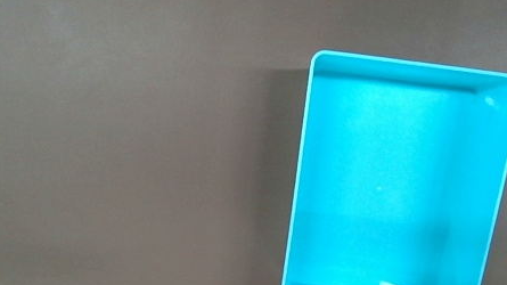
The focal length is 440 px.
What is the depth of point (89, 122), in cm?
59.5
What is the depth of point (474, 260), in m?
0.540
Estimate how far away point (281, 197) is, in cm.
61.5
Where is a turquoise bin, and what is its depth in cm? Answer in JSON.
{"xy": [408, 139], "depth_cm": 59.4}
